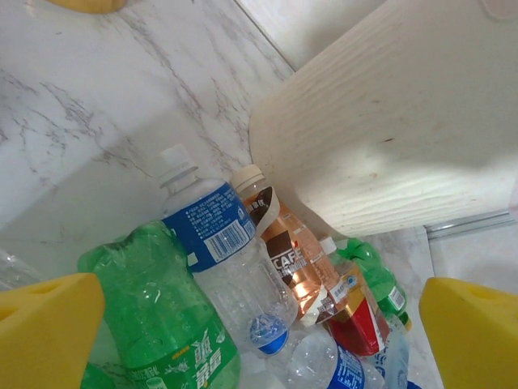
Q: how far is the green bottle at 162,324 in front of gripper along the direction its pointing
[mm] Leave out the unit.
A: 45
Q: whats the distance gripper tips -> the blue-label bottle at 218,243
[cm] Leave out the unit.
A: 12.6
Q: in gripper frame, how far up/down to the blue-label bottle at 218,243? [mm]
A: 65 down
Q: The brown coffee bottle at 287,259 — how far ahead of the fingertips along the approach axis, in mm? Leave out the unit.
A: 158
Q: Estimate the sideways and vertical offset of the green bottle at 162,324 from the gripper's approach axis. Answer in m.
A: 0.054 left; 0.075 down
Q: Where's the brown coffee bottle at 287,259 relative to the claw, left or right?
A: right
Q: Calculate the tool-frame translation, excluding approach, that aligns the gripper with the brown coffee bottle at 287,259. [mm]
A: 24 right; 126 down
